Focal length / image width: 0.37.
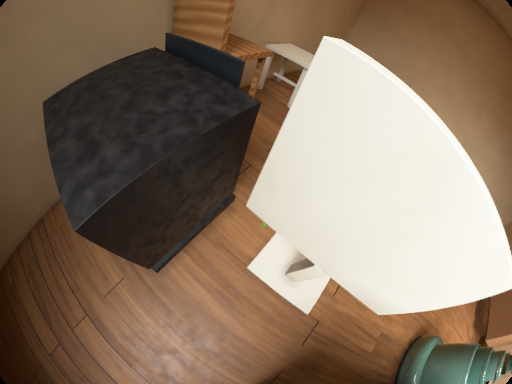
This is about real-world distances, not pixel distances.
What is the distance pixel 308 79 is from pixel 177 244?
69.7 centimetres

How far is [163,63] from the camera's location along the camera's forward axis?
0.479 m

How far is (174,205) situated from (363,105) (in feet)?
1.521

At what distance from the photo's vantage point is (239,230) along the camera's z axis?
83.0cm

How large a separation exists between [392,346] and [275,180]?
123.8cm

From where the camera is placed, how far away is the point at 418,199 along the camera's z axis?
21.9 centimetres

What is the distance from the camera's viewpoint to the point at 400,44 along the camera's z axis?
5.417 ft

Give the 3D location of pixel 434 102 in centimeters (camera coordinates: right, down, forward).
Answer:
(284.1, -142.4, 182.2)

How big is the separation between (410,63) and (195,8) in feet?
10.399

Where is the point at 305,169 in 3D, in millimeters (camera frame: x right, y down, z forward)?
(93, -42, 347)

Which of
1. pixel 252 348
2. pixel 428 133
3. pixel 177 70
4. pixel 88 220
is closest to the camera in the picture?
pixel 428 133

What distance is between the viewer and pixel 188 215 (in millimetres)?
594

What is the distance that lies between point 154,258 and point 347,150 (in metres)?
0.661

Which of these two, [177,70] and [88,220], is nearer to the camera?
[88,220]

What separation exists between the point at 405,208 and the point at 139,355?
95.9cm

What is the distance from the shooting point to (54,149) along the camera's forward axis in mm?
246

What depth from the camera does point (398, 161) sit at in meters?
0.215

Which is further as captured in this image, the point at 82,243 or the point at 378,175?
the point at 82,243

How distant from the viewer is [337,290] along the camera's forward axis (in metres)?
0.784

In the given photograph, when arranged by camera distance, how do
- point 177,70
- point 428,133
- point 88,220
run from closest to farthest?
1. point 428,133
2. point 88,220
3. point 177,70

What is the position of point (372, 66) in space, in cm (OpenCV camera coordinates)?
(14.1, -15.2, 16.4)

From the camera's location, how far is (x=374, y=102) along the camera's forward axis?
0.631 ft

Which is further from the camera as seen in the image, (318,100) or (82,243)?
(82,243)
